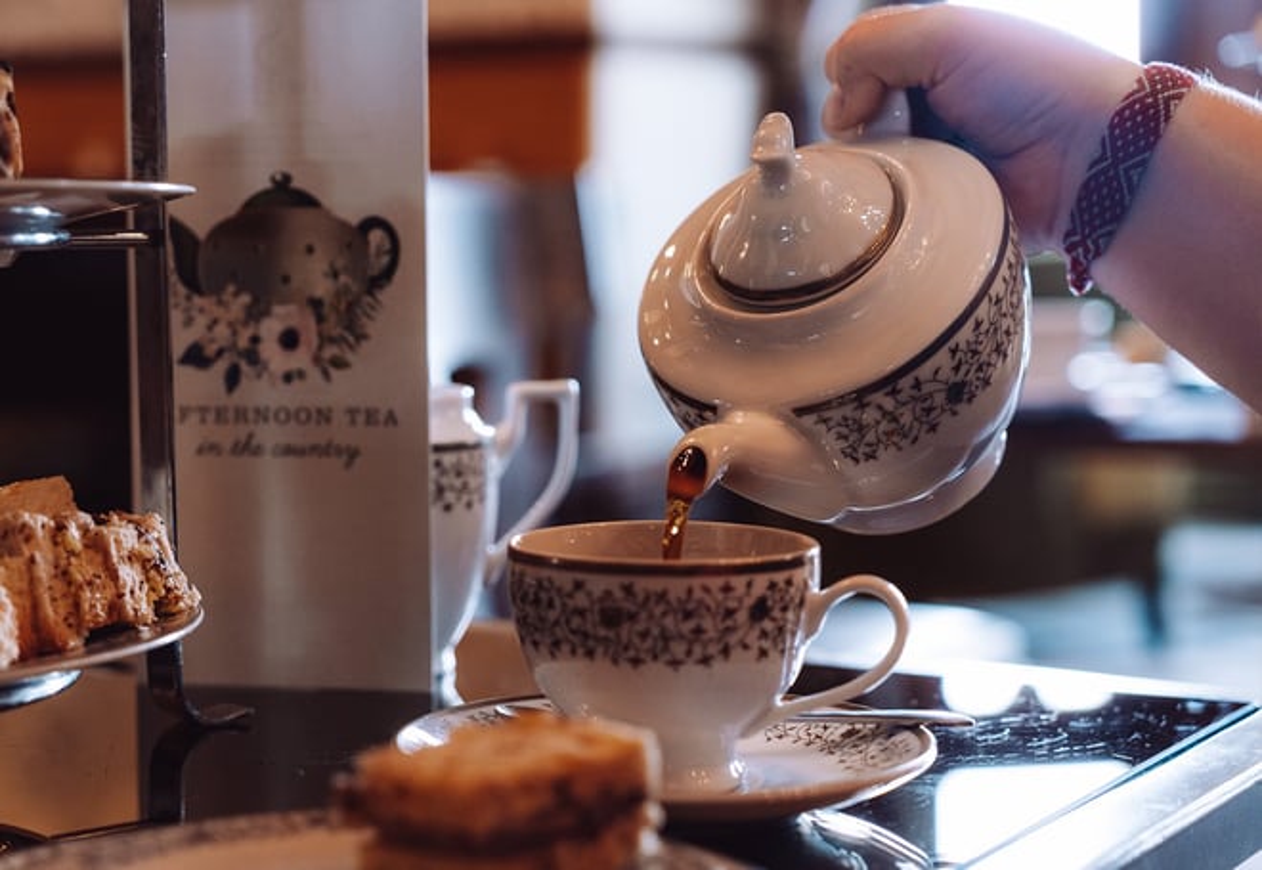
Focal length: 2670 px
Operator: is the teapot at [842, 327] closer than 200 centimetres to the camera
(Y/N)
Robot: Y
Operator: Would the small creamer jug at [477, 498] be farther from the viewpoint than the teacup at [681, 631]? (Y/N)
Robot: Y
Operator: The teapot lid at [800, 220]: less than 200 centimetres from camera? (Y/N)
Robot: Y
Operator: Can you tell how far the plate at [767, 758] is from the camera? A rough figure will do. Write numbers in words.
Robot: seventy-six centimetres
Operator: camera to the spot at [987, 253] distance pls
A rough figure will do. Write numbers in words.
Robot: seventy-seven centimetres
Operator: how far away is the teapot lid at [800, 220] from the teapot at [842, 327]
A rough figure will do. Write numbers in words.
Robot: four centimetres
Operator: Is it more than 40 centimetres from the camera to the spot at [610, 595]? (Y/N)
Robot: Y
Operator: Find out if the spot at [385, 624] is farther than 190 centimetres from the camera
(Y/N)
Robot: N
